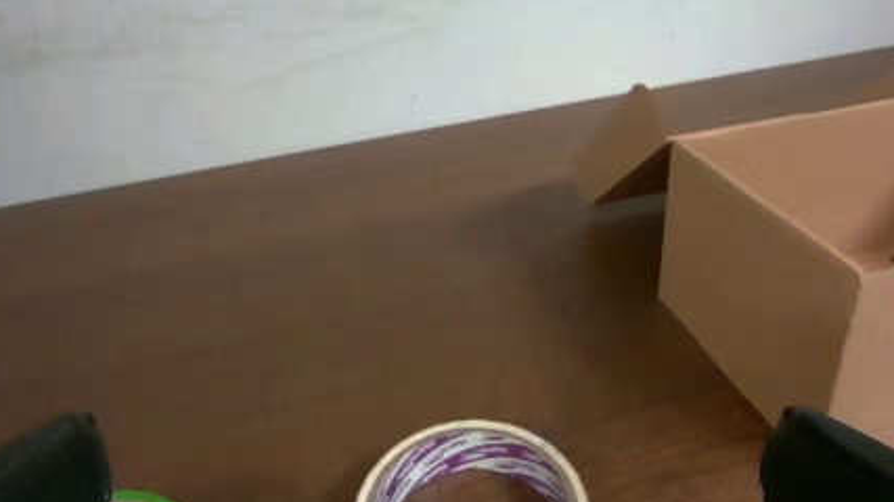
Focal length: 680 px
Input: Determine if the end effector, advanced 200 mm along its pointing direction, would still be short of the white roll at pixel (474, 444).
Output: No
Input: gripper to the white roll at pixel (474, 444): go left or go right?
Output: right
